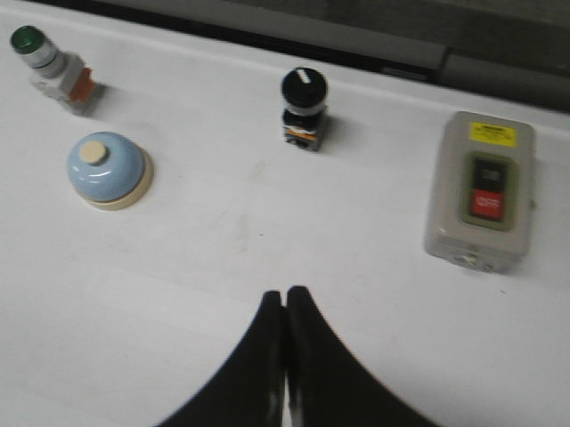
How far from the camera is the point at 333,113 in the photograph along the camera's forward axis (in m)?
0.39

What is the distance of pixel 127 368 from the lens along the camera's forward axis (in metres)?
0.32

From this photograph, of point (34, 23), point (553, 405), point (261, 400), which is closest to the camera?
point (261, 400)

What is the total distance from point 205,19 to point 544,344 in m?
0.39

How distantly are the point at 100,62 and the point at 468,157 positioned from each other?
1.102ft

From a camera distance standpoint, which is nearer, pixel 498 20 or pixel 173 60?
pixel 498 20

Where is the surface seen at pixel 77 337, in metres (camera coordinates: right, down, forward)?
(-0.151, 0.099, 0.326)

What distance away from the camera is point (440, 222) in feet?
0.97

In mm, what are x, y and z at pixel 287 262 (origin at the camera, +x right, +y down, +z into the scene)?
(4, 46, 340)

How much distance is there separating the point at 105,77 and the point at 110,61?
18 millimetres

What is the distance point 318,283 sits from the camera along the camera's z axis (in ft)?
1.09

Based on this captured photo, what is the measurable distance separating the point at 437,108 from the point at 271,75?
0.15 meters

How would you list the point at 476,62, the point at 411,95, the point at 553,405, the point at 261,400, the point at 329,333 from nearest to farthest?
the point at 261,400
the point at 329,333
the point at 553,405
the point at 476,62
the point at 411,95

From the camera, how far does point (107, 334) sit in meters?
0.33

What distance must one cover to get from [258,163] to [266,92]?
0.07 metres

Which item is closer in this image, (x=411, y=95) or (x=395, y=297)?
(x=395, y=297)

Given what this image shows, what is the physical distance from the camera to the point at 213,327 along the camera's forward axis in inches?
12.79

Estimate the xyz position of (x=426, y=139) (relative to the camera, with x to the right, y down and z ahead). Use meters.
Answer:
(0.122, -0.054, 0.374)

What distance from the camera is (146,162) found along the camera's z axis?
36.7 centimetres

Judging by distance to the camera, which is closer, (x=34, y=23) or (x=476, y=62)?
(x=476, y=62)

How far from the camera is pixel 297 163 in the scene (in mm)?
371

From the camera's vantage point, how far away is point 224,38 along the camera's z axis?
42.2cm
